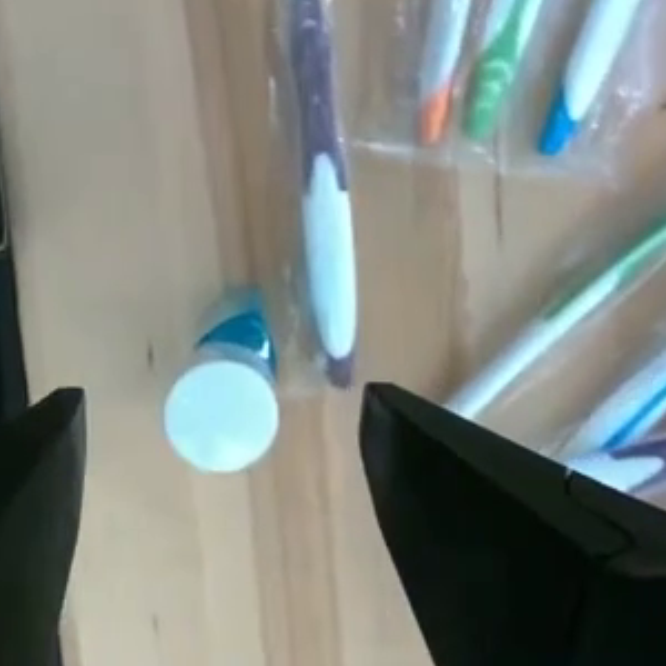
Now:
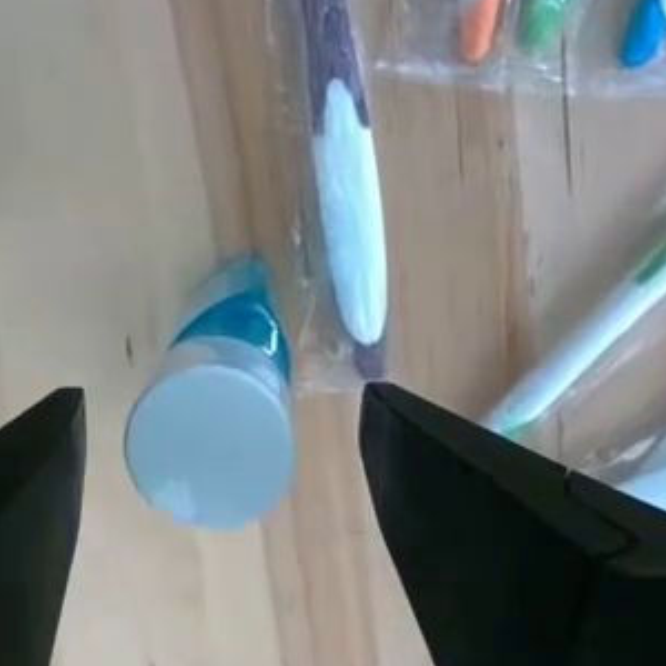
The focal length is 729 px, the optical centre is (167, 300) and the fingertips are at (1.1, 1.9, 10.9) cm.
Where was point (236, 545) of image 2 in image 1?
[229, 516]
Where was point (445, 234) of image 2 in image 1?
[402, 275]
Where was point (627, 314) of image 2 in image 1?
[538, 343]
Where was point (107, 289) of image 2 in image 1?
[134, 305]
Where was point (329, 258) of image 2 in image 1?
[312, 289]
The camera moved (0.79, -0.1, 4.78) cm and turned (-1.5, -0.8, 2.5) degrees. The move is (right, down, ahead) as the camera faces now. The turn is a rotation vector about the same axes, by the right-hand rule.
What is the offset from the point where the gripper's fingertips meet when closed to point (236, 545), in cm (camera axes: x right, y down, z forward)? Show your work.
Match in image 1: (229, 516)
Lens distortion: small
Corrected for the turn = (229, 516) rotated by (1.5, 0.8, -2.5) degrees = (248, 493)
Shift in y = 493 - 545 = -52 px
Pixels from centre = 493 - 300 = 193 px
Depth = (focal length × move down - pixels from centre × move ahead) / shift = (729 × (-0.1) - 193 × 4.78) / (-52) = (-72.9 - 922.54) / (-52) = -995.44 / (-52) = 19.1 cm
Right of the camera = (x - centre x) × depth / focal length = (236 - 167) × 19.1 / 729 = 1.8 cm
Down from the camera = (y - centre y) × depth / focal length = (545 - 300) × 19.1 / 729 = 6.4 cm
From the fingertips = (right, down, depth) - fingertips = (1.8, 6.4, 19.1) - (1.1, 1.9, 10.9) = (0.7, 4.5, 8.2) cm
Between the fingers? no
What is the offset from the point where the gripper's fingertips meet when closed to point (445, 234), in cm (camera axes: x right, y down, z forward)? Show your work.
Match in image 1: (402, 275)
Lens distortion: small
Corrected for the turn = (402, 275) rotated by (1.5, 0.8, -2.5) degrees = (412, 245)
Shift in x = 412 - 445 = -33 px
Pixels from centre = 412 - 167 = 245 px
Depth = (focal length × move right - pixels from centre × move ahead) / shift = (729 × 0.79 - 245 × 4.78) / (-33) = (575.91 - 1171.1) / (-33) = -595.19 / (-33) = 18.0 cm
Right of the camera = (x - centre x) × depth / focal length = (445 - 167) × 18.0 / 729 = 6.9 cm
Down from the camera = (y - centre y) × depth / focal length = (234 - 300) × 18.0 / 729 = -1.6 cm
From the fingertips = (right, down, depth) - fingertips = (6.9, -1.6, 18.0) - (1.1, 1.9, 10.9) = (5.8, -3.5, 7.1) cm
Between the fingers? no
